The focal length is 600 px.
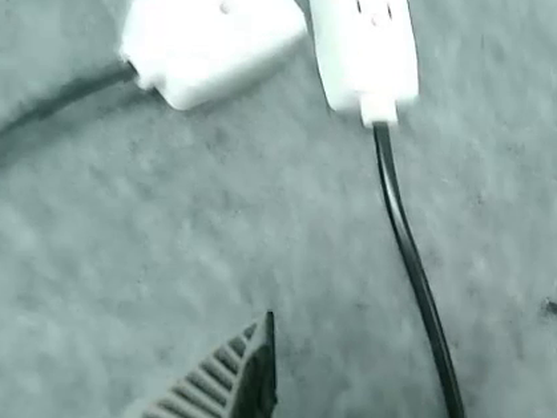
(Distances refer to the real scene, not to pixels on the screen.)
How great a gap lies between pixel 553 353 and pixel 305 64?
137mm

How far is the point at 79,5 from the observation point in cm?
17.3

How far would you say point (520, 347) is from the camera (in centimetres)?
20.7

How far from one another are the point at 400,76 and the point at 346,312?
7.8 centimetres

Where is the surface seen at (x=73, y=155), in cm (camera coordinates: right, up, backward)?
(-5.3, 1.4, -16.3)

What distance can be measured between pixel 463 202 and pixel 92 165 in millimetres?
126

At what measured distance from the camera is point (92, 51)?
0.558 ft

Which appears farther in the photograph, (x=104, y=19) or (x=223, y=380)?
(x=104, y=19)

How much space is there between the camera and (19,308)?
150 mm

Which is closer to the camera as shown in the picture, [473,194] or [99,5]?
[99,5]

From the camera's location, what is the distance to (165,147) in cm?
17.3

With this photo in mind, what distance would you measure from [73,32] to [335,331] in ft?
0.365

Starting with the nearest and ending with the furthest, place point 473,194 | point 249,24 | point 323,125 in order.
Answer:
1. point 249,24
2. point 323,125
3. point 473,194

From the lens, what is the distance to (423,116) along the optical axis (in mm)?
215

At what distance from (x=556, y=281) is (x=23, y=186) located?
7.23 inches

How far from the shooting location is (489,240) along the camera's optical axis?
213 millimetres

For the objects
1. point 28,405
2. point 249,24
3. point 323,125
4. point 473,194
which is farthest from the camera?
point 473,194

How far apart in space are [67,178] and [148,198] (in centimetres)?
2.1

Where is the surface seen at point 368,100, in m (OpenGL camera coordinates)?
(0.029, 0.035, -0.191)

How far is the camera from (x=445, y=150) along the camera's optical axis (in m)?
0.216

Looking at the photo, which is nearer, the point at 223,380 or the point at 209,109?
the point at 223,380

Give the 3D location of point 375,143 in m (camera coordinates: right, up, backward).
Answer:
(0.032, 0.022, -0.198)

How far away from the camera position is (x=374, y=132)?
199 millimetres
